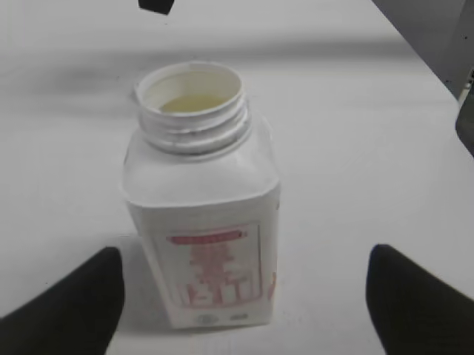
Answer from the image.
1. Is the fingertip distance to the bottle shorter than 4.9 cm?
yes
